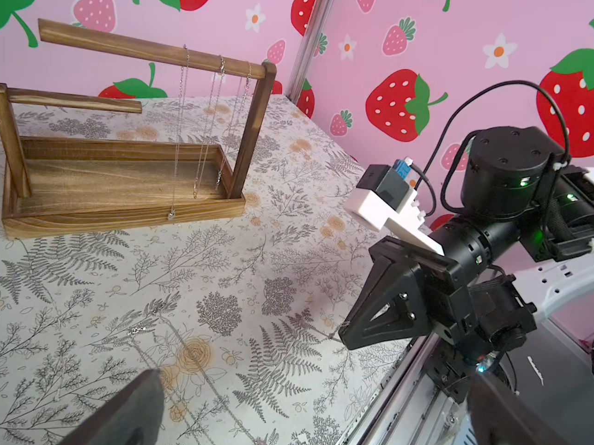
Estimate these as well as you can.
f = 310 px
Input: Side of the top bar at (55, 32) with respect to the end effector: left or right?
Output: left
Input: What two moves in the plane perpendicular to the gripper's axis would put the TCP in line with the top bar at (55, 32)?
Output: left 23.9 centimetres; up 9.3 centimetres
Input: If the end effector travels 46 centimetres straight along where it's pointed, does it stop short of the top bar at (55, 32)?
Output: no
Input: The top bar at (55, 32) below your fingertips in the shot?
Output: no
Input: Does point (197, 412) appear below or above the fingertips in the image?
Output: below
